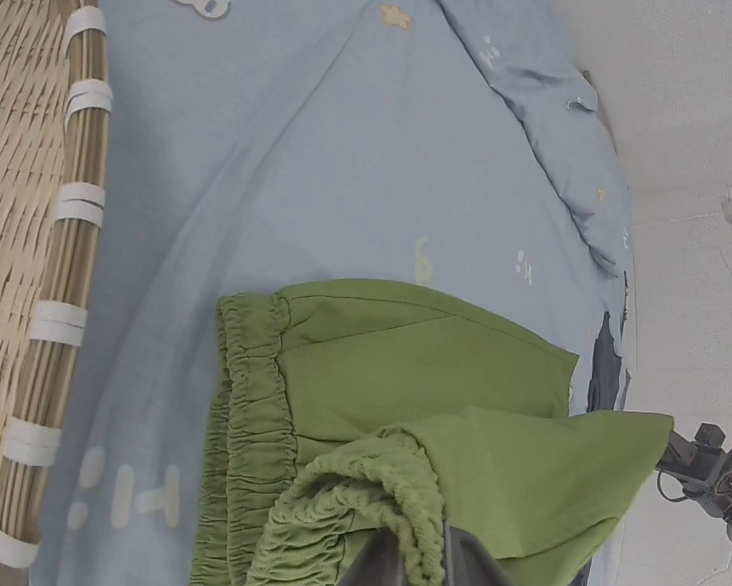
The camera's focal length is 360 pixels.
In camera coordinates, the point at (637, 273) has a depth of 991 mm.
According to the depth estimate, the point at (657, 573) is 544 mm from the camera.
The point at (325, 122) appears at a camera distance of 227 mm.
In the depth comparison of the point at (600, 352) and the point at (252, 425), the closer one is the point at (252, 425).
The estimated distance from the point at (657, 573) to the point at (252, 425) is 1067 mm.
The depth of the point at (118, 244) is 138 mm.
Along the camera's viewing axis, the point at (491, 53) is 404 mm out.
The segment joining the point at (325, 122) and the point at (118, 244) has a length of 145 mm.
